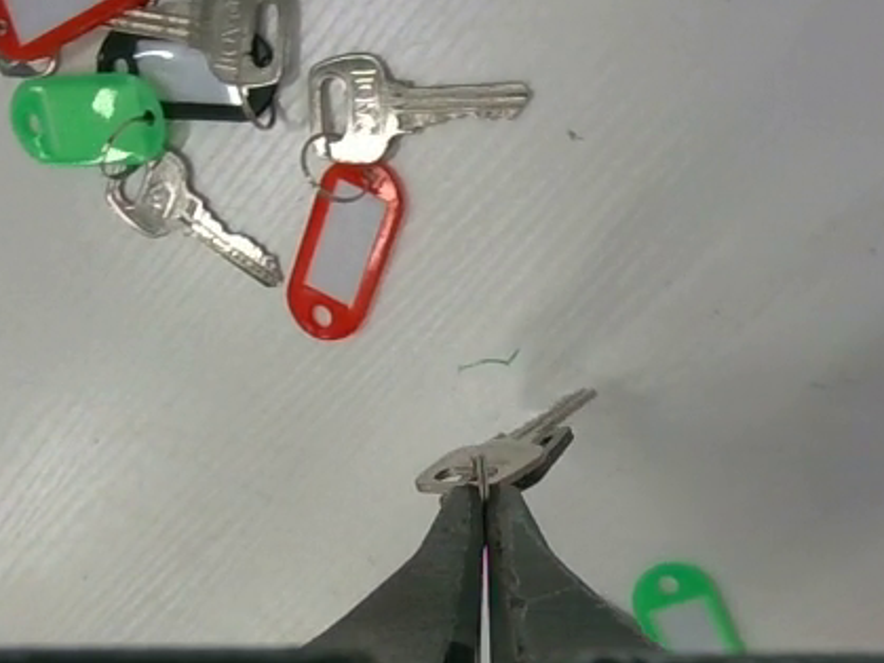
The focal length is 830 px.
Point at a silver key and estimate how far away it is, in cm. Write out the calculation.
Position in the image: (387, 108)
Edges: (311, 108), (522, 108)
Apparent span = 522 − 311 = 211 px
Physical span ≈ 5.1 cm
Depth = focal length × physical span / apparent span = 830 × 5.1 / 211 = 20.1 cm
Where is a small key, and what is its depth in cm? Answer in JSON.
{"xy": [218, 24], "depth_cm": 19.4}
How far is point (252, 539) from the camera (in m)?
0.247
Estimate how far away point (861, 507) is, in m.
0.200
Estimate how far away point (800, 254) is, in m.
0.184
